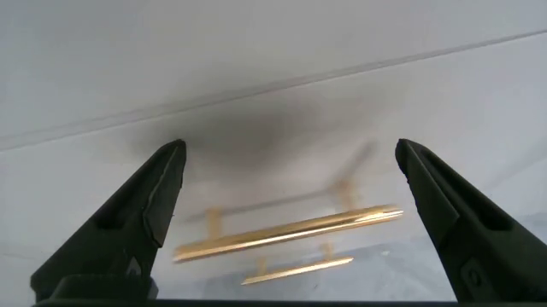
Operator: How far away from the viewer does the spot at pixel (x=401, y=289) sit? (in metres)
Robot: From the viewpoint of this photo, the spot at pixel (x=401, y=289) is 0.550 m away.
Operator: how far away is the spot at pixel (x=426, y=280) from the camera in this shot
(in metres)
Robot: Looking through the camera, the spot at pixel (x=426, y=280) is about 0.551 m away.
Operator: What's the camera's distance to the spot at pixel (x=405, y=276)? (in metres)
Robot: As far as I can tell, the spot at pixel (x=405, y=276) is 0.558 m from the camera.
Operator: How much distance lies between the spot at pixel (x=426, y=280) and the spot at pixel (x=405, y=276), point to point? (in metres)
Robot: The spot at pixel (x=426, y=280) and the spot at pixel (x=405, y=276) are 0.038 m apart.
